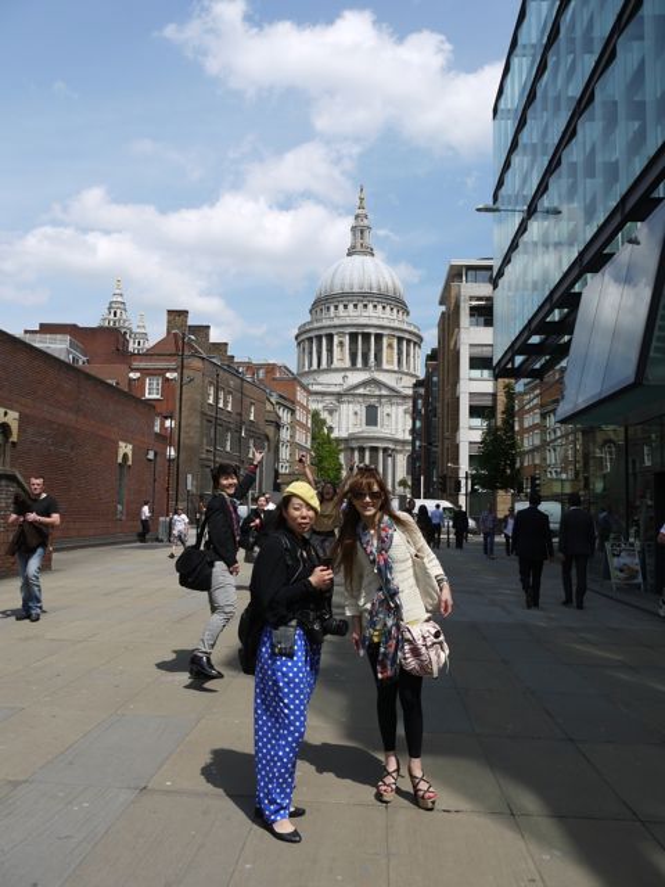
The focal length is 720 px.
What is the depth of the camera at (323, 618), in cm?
329.0
